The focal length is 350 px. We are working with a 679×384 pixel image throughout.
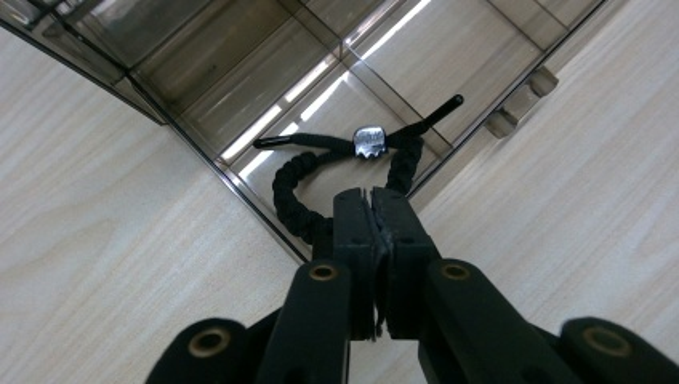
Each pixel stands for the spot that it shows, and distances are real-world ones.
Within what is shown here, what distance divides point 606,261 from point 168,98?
0.21 m

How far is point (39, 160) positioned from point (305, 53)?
0.14 meters

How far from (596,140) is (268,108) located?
0.15 metres

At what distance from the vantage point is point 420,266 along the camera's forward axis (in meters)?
0.08

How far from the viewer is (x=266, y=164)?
0.526ft

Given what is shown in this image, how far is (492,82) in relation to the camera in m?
0.16

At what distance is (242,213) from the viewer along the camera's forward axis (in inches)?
6.24

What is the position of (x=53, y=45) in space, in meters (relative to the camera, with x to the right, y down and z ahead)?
(-0.083, -0.043, 0.101)

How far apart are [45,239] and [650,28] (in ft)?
0.98

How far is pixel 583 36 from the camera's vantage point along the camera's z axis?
163mm

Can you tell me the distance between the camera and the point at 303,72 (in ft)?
0.54

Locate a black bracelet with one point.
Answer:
[321, 172]

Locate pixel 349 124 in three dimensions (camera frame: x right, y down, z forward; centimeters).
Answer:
(0.6, -3.1, 16.1)

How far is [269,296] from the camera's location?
0.15 metres

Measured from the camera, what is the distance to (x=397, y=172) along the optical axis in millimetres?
151
